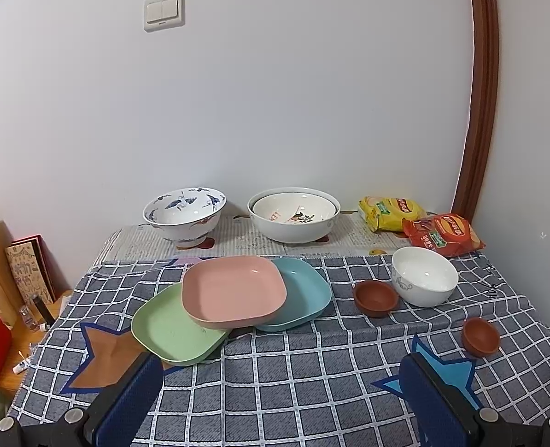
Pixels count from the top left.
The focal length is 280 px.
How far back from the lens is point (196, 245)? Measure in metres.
Approx. 0.594 m
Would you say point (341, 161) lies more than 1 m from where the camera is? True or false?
False
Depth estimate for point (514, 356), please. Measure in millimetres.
Approx. 295 mm
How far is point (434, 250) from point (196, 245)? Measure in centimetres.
Approx. 49.7 cm
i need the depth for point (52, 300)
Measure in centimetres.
Approx. 66.5 cm
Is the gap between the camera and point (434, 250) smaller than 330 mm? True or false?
False
